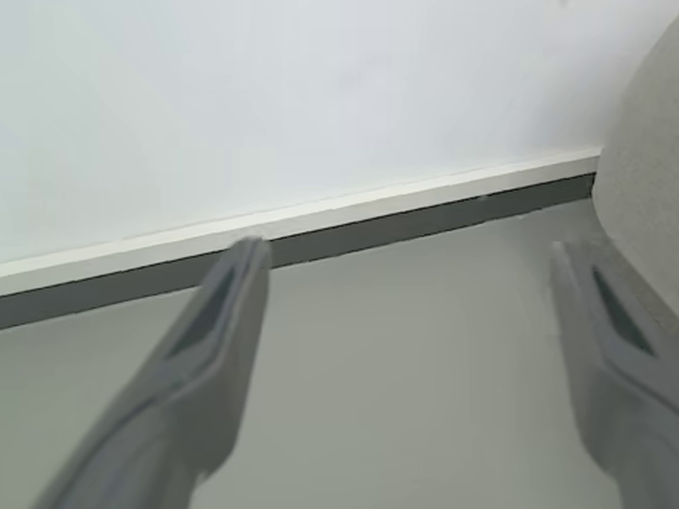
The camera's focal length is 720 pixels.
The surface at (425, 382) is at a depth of 63 centimetres.
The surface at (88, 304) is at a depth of 68 centimetres.
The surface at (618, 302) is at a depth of 10 centimetres.
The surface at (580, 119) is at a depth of 73 centimetres.
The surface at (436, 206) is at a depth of 74 centimetres.
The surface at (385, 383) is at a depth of 63 centimetres.
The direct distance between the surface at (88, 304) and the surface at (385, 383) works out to 28 centimetres.
